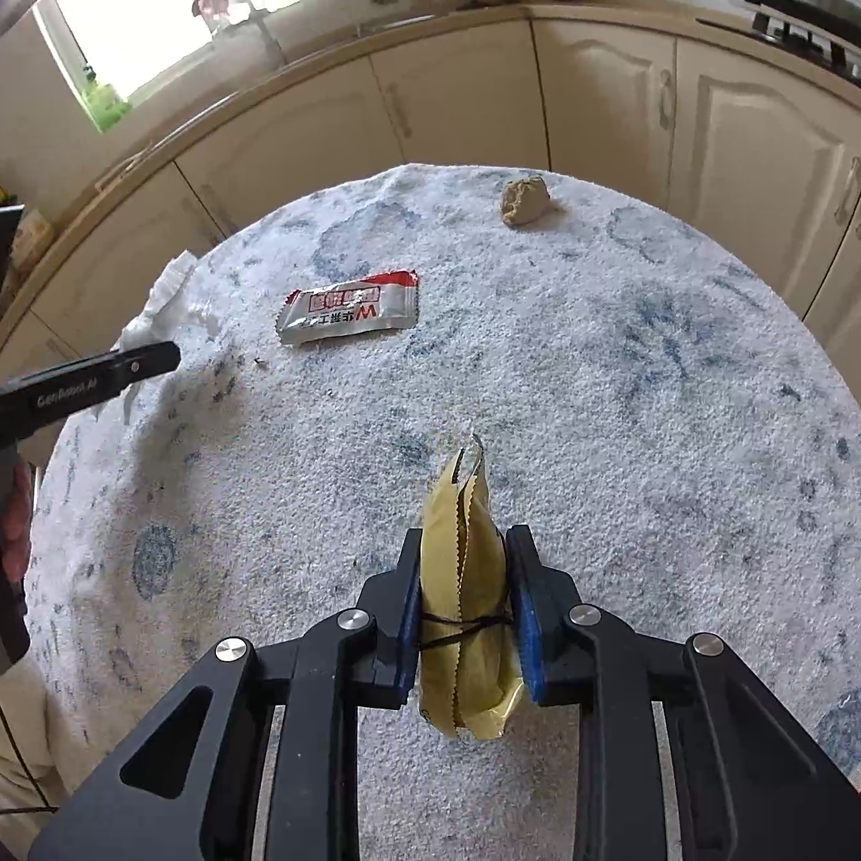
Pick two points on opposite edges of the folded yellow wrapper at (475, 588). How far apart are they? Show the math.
Actual size ≈ 2.1 cm
Endpoints: (420, 589), (508, 588)
Size in the image = √((508 − 420)² + (589 − 588)²) = 88 px
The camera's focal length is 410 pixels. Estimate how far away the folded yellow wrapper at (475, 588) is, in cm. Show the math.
Depth = focal length × actual size / size in the image = 410 × 2.1 / 88 = 9.8 cm
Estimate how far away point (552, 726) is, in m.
0.095
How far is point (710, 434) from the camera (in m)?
0.125
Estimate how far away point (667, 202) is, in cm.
74.0
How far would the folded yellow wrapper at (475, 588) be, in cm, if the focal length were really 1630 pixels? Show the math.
Depth = focal length × actual size / size in the image = 1630 × 2.1 / 88 = 38.9 cm
